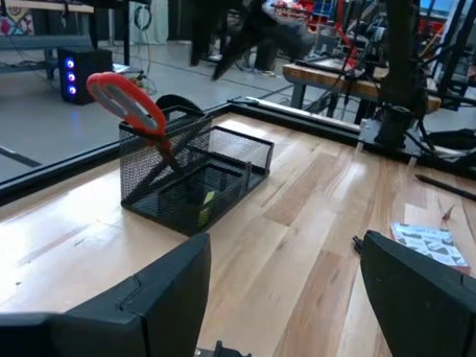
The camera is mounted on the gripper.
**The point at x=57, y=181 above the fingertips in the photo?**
Yes.

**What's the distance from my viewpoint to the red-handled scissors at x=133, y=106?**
30.1 centimeters.

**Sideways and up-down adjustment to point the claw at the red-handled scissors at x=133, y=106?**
Left 12.5 centimeters / up 2.3 centimeters.

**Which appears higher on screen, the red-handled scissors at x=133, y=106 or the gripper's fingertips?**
The red-handled scissors at x=133, y=106.

